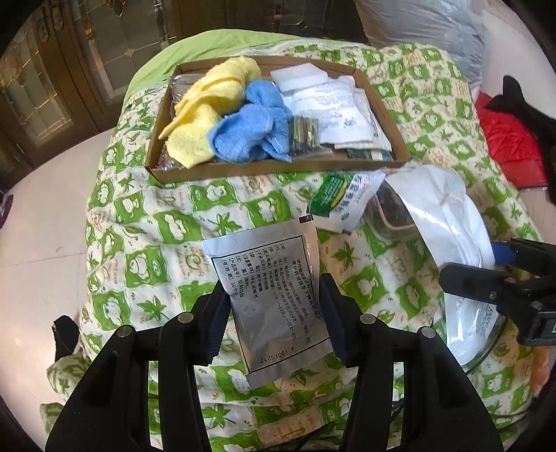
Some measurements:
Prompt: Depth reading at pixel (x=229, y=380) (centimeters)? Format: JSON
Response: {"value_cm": 13.1}

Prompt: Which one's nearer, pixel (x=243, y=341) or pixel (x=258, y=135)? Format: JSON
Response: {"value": "pixel (x=243, y=341)"}

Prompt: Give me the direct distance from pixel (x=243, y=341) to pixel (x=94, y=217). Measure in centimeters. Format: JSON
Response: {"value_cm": 21.8}

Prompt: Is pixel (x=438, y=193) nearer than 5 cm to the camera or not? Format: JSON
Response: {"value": false}

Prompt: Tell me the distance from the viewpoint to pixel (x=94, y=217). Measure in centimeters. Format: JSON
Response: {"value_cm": 17.9}

